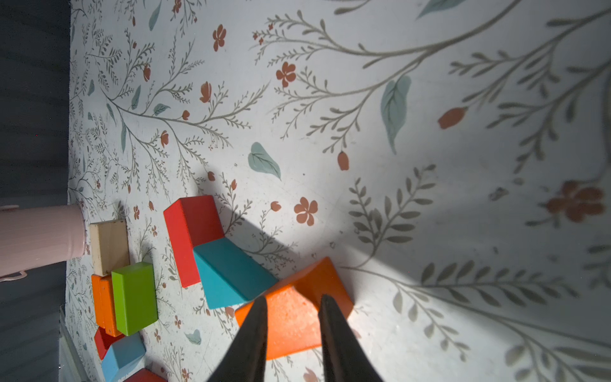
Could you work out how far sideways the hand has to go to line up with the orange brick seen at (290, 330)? For the orange brick seen at (290, 330): 3 mm to the left.
